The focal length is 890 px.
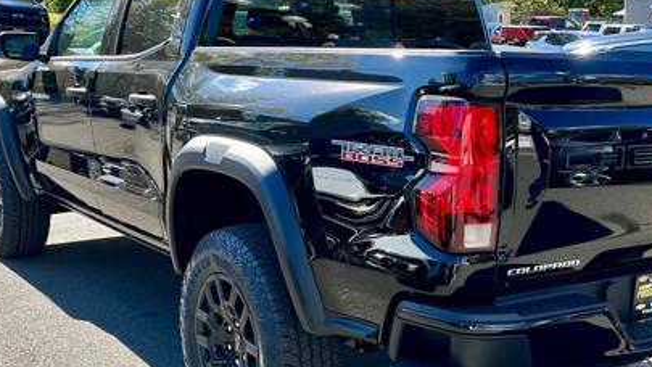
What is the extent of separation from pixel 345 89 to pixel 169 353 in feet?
7.13

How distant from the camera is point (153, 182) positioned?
4.15 metres

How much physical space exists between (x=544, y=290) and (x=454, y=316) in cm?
36

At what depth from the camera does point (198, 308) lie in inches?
145

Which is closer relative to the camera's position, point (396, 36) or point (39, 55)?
point (396, 36)

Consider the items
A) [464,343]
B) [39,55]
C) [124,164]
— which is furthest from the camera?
[39,55]

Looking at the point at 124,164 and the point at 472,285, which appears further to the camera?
the point at 124,164

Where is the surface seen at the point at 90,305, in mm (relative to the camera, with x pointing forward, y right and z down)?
(5342, -1386, 720)

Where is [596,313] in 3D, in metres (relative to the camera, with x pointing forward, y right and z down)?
(2.73, 0.85, 0.41)

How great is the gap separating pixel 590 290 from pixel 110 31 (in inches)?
120

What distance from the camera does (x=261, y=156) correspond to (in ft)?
10.5

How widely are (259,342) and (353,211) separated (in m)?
0.67

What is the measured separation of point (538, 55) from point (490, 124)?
0.31m

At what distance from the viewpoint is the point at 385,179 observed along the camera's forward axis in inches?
108

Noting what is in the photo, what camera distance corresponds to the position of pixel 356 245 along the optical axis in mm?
2859

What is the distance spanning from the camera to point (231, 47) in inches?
150

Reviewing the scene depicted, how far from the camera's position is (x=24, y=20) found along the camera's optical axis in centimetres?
2118

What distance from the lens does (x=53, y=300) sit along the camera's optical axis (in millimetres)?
5434

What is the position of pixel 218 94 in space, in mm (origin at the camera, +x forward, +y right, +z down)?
(3571, -427, -355)

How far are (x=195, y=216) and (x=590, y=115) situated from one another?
1880mm

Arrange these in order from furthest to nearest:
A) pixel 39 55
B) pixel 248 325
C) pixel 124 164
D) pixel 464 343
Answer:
pixel 39 55
pixel 124 164
pixel 248 325
pixel 464 343

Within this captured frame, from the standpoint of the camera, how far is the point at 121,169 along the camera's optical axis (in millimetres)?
4520

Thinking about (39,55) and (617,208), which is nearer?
(617,208)
